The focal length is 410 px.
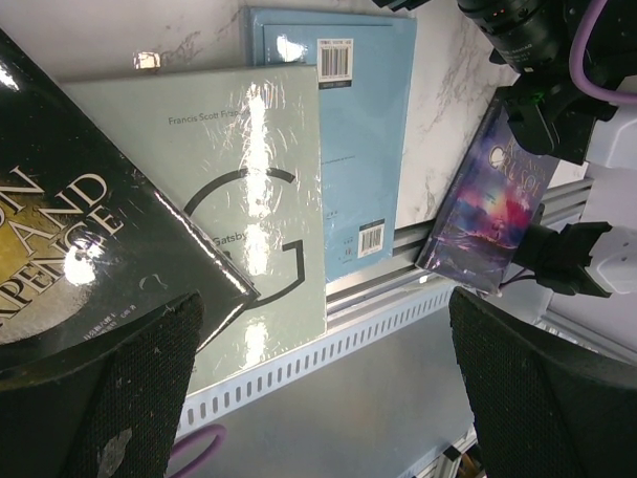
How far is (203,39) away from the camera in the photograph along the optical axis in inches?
9.55

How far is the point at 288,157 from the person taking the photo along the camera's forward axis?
0.886 ft

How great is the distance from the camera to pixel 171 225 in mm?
229

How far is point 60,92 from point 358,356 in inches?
15.18

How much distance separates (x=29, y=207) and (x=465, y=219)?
1.327 feet

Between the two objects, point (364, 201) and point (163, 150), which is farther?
point (364, 201)

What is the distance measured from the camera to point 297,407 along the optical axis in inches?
17.01

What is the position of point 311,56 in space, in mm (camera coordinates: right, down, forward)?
(-4, -122, 274)

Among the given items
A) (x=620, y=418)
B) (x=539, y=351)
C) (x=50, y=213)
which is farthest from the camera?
(x=50, y=213)

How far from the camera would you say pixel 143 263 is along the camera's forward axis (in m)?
0.228

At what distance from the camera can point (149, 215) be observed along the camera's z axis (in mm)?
220

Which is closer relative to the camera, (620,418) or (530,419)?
(620,418)

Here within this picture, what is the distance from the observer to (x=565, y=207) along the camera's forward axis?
71.0 centimetres

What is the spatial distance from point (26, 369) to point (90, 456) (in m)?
0.022

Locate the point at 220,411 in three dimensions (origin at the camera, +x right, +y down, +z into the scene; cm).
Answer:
(-8.7, 15.3, 36.4)

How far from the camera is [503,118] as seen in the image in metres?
0.443

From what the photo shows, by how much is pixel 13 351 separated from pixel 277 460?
1.055ft

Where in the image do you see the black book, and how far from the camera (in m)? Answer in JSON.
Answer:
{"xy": [61, 221], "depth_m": 0.199}
